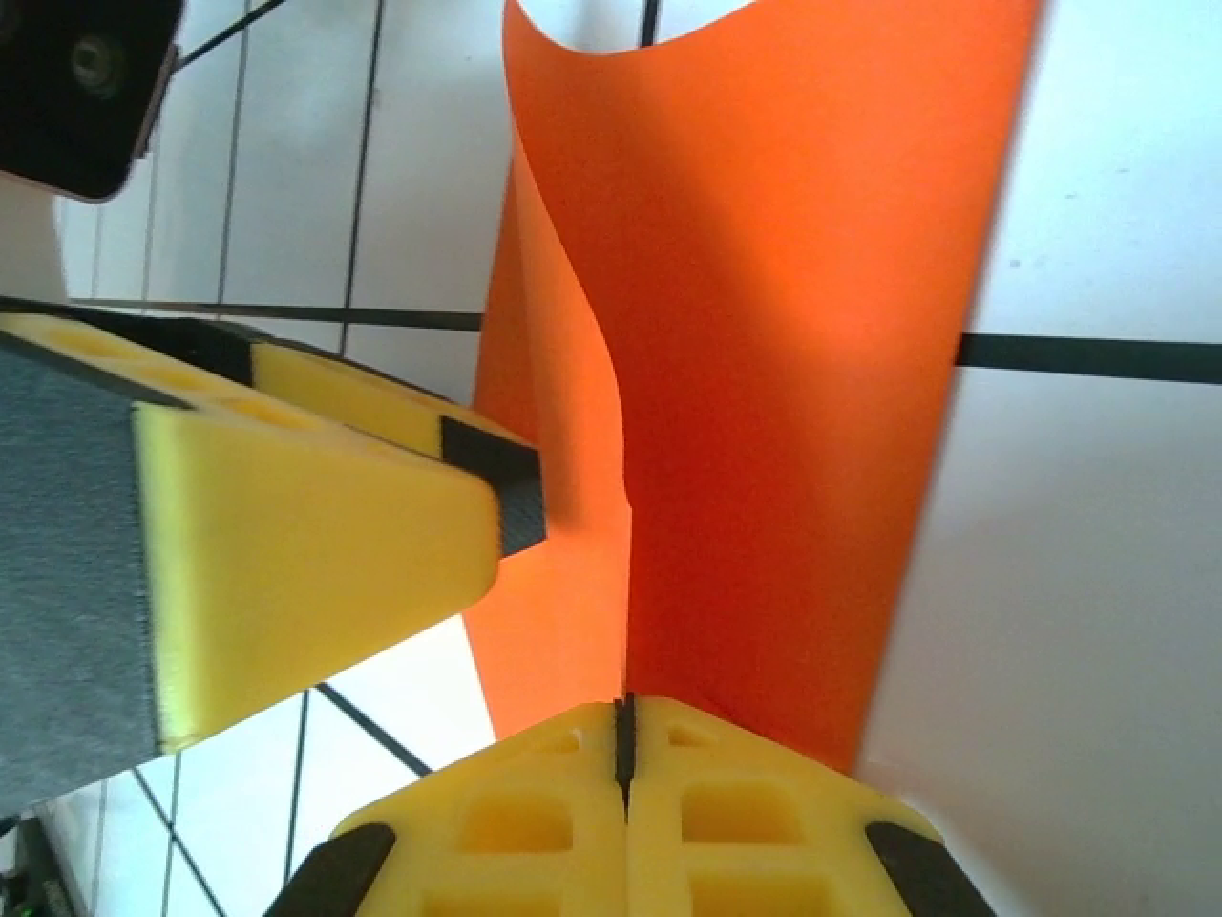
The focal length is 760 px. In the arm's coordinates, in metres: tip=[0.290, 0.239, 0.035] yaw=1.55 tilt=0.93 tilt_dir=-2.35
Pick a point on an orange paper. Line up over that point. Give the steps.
Orange paper: at (764, 383)
Spot straight below the gripper: (741, 714)
Offset right in the image ≈ 0.008 m
Offset up in the image ≈ 0.047 m
Image right, in the arm's axes = (cos(yaw), sin(yaw)) = (cos(1.55), sin(1.55)) = (0.021, 1.000)
Image up, in the arm's axes = (-sin(yaw), cos(yaw)) = (-1.000, 0.021)
Move = offset right × image right + offset up × image up = 0.008 × (0.021, 1.000) + 0.047 × (-1.000, 0.021) = (-0.047, 0.009) m
Target = tip + move = (0.290, 0.239) + (-0.047, 0.009) = (0.243, 0.248) m
Distance to move = √((-0.047)² + 0.009²) = 0.048 m
Lined up before moving (within 0.02 m)? 0.048 ≥ 0.02, so no
